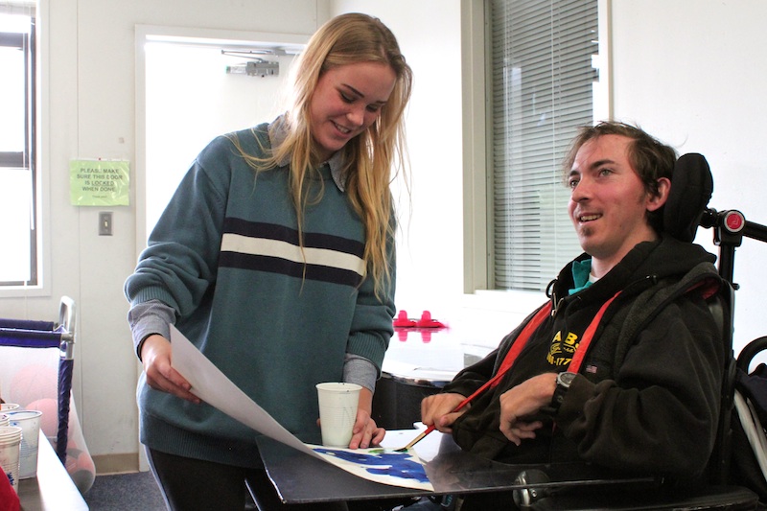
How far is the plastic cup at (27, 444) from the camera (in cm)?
132.1
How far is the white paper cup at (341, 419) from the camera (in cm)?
116.4
